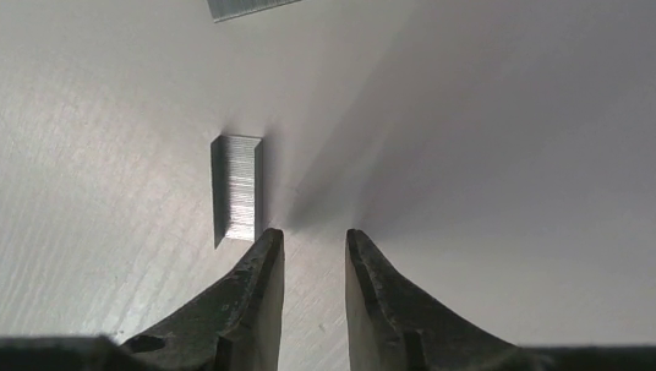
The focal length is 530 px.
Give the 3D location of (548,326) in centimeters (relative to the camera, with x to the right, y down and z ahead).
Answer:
(6.6, 4.2, 15.8)

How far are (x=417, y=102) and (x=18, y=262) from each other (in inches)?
5.66

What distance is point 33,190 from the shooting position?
164mm

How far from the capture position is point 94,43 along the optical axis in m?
0.141

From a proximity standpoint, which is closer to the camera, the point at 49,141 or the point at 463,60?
the point at 463,60

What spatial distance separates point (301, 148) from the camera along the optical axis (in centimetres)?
14.5

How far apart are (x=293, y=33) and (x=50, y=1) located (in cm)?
6.6

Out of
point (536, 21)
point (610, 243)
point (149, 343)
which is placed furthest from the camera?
point (610, 243)

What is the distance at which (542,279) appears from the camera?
152mm

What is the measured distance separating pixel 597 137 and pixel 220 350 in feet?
0.359

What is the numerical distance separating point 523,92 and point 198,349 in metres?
0.100

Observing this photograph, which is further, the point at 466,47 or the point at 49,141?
the point at 49,141

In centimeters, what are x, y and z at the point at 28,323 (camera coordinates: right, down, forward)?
(-10.9, 5.0, 18.9)

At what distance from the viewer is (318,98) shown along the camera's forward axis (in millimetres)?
139

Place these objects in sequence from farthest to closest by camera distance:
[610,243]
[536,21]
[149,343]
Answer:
1. [610,243]
2. [536,21]
3. [149,343]

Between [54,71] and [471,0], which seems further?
[54,71]

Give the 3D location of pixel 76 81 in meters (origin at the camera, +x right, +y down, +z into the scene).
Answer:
(-0.071, -0.029, 0.146)

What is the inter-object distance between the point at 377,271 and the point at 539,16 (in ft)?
0.233

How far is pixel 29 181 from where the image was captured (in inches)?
6.42

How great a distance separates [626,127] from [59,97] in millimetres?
153

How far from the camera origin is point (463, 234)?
0.490ft

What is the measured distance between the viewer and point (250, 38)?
135 mm

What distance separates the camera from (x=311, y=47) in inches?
5.25
